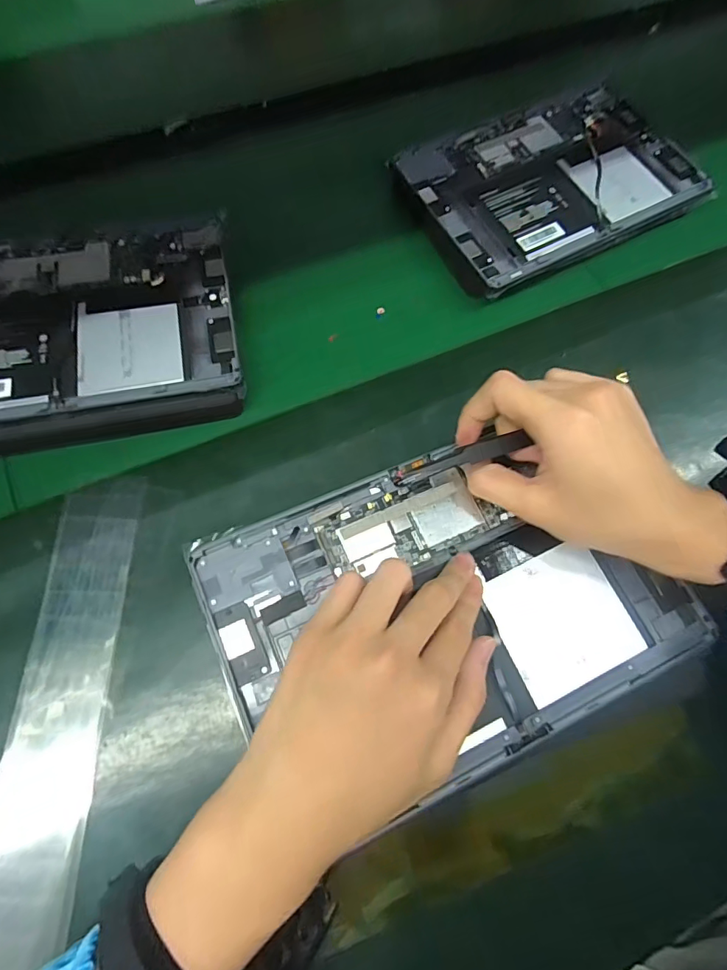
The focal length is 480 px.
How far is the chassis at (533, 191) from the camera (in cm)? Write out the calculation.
Endpoints: (439, 254), (680, 148)
True span ≈ 24.5 cm
Apparent span = √((680 - 439)² + (254 - 148)²) = 263 px
Distance = focal length × true span / apparent span = 480 × 24.5 / 263 = 44.7 cm
